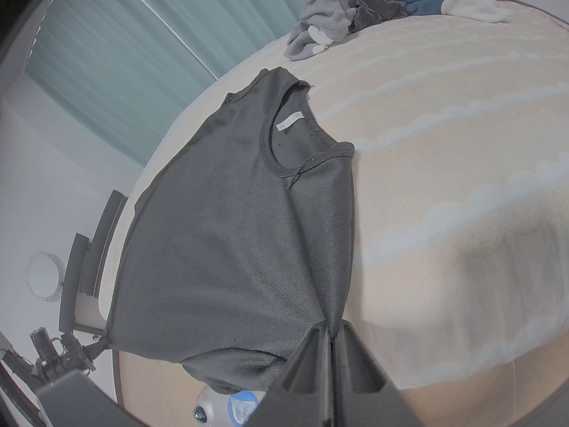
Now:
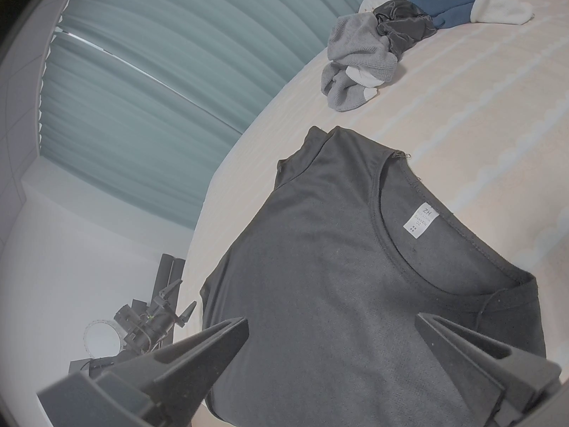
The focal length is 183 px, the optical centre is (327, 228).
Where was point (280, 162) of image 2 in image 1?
[228, 94]
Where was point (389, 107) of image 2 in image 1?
[325, 58]
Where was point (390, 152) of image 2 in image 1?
[297, 81]
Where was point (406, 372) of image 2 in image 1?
[235, 234]
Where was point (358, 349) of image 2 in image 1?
[214, 220]
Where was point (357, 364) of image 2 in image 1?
[209, 233]
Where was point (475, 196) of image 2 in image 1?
[342, 107]
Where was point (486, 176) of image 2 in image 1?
[359, 95]
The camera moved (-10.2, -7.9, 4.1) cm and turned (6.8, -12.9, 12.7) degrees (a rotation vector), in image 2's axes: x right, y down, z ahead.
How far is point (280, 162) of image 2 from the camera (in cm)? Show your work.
Same point in image 1: (228, 94)
Lens distortion: too large to triangulate
Depth ≈ 37.8 cm
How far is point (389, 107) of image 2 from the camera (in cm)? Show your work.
Same point in image 1: (325, 58)
Lens distortion: too large to triangulate
Depth ≈ 24.7 cm
